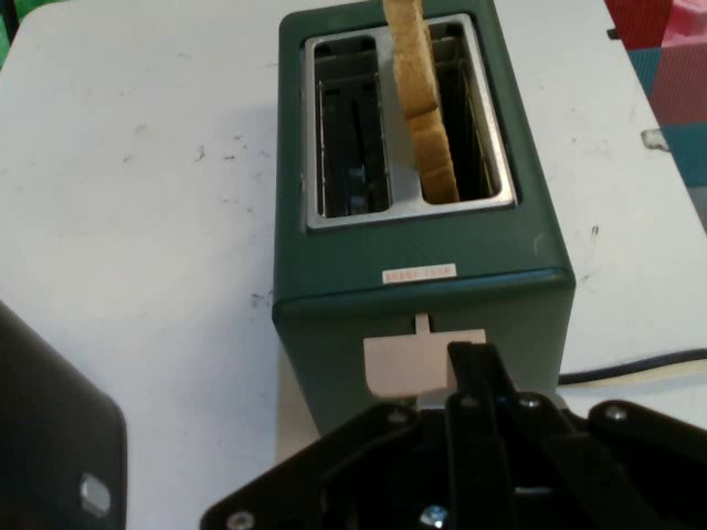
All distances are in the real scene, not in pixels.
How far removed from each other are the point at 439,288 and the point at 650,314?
22.1 centimetres

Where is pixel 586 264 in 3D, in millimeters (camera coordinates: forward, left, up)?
(464, -160, 0)

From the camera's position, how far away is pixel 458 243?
0.289 meters

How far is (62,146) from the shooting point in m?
0.627

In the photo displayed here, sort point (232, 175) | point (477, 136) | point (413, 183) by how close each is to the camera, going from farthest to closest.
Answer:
point (232, 175)
point (477, 136)
point (413, 183)

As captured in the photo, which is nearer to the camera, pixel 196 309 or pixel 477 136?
pixel 477 136

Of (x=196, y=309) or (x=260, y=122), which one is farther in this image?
(x=260, y=122)

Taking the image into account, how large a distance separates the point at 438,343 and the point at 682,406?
20.6 centimetres

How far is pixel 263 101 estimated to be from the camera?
62.2 cm

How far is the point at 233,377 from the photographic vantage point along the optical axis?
456 millimetres

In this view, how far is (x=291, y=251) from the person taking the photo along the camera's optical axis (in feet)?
0.988

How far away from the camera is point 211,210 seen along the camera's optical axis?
55.1 cm

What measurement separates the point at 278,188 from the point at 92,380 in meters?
0.237

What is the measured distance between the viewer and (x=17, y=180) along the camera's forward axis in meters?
0.609

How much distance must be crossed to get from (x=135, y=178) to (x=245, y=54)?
0.177m

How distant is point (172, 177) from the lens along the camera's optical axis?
580 mm

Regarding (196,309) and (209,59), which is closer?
(196,309)

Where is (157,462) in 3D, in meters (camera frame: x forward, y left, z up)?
(0.428, 0.125, -0.126)

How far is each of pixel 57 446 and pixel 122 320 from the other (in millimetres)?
157

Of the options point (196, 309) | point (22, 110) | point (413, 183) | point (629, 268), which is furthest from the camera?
point (22, 110)

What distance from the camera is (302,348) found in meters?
0.305

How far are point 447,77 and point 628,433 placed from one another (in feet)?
1.007

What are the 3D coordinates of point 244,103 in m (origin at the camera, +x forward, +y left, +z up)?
(0.624, 0.102, 0.150)
